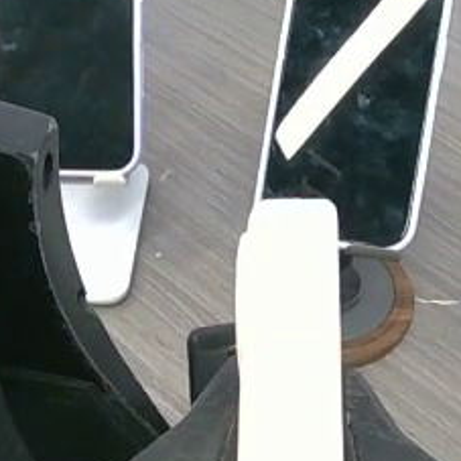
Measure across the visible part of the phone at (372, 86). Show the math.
Real size ≈ 7.4 cm
Edges: (275, 71), (436, 97)
Size in pixels = √((436 − 275)² + (97 − 71)²) = 163 px
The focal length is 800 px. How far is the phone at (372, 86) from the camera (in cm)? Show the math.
Distance = focal length × real size / size in pixels = 800 × 7.4 / 163 = 36.3 cm
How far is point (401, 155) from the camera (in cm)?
36.0
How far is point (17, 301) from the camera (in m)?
0.151
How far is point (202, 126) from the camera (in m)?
0.526
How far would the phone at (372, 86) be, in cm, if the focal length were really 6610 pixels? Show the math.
Distance = focal length × real size / size in pixels = 6610 × 7.4 / 163 = 300.1 cm
